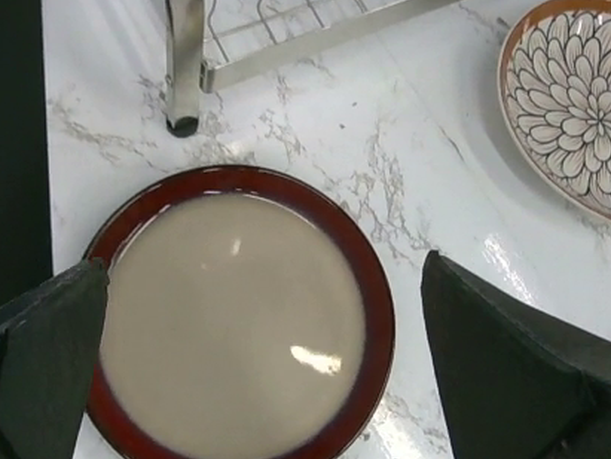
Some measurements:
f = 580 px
distance camera the spot at (446,208)
[1] 87 cm
[2] 44 cm
[3] 62 cm
[4] 122 cm
2
From this vantage point, how far off is the dark-red rimmed plate at (238,331)?
[1] 38 cm
[2] 75 cm
[3] 53 cm
1
Of the spot at (596,49) and the spot at (223,101), which is a longer way from the camera?
[1] the spot at (596,49)
[2] the spot at (223,101)
1
Calculate the distance from the dark-red rimmed plate at (238,331) to the spot at (278,72).
[1] 20 cm
[2] 43 cm
1
Need depth of the spot at (131,101) from the camera.
[1] 63 cm
[2] 41 cm
2
Verify: the spot at (278,72) has smaller depth from the camera than the spot at (256,428).
[1] Yes
[2] No
2
At what distance from the camera does the spot at (357,233) appear?
[1] 28 cm
[2] 39 cm
2
Calculate the distance from the spot at (256,428) to the spot at (223,101).
[1] 12 cm
[2] 23 cm
2
